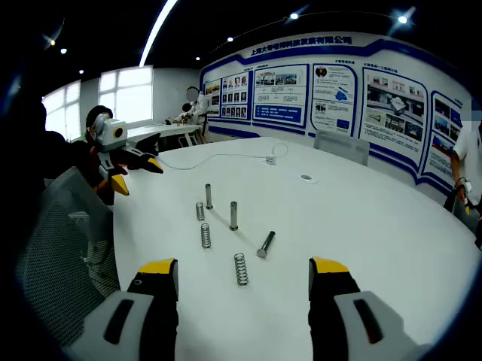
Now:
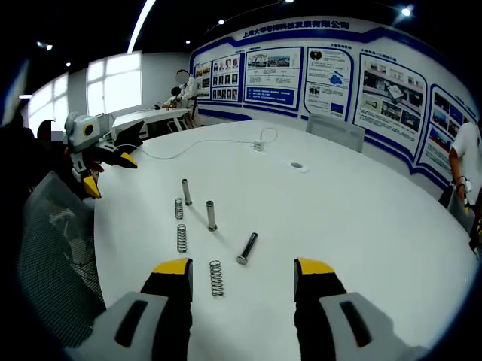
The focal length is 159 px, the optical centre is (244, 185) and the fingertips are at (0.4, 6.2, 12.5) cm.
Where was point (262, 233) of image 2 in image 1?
[278, 232]
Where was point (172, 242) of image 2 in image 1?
[196, 239]
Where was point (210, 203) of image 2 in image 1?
[234, 203]
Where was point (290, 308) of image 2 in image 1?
[304, 307]
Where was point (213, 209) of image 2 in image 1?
[236, 210]
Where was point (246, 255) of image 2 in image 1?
[266, 249]
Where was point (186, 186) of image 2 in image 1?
[209, 190]
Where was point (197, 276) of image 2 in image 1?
[222, 267]
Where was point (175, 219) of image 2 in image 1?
[196, 220]
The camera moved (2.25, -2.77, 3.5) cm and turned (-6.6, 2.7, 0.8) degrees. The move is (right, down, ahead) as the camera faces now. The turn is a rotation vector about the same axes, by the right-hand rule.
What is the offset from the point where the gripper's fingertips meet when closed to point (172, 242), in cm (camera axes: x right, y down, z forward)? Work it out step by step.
In image 1: (196, 239)
Lens distortion: too large to triangulate
Depth ~ 23.6 cm
Right of the camera ~ -11.9 cm
Down from the camera ~ 9.5 cm
From the fingertips = (right, down, depth) - fingertips = (-11.9, 9.5, 23.6) - (0.4, 6.2, 12.5) = (-12.3, 3.3, 11.1) cm
Between the fingers? no
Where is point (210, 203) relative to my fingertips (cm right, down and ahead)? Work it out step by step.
In image 1: (234, 203)
Lens distortion: small
Without the rotation = (234, 203) rotated by (6.6, -2.7, -0.8) degrees = (227, 185)
Shift in y = 185 - 203 = -18 px
Pixels from centre = 185 - 185 = 0 px
Depth = (focal length * move down - pixels from centre * move ahead) / shift = (159 * (-2.77) - 0 * 3.5) / (-18) = (-440.43 - 0) / (-18) = -440.43 / (-18) = 24.5 cm
Right of the camera = (x - centre x) * depth / focal length = (210 - 244) * 24.5 / 159 = -5.2 cm
Down from the camera = (y - centre y) * depth / focal length = (203 - 185) * 24.5 / 159 = 2.8 cm
From the fingertips = (right, down, depth) - fingertips = (-5.2, 2.8, 24.5) - (0.4, 6.2, 12.5) = (-5.6, -3.4, 12.0) cm
Between the fingers? no
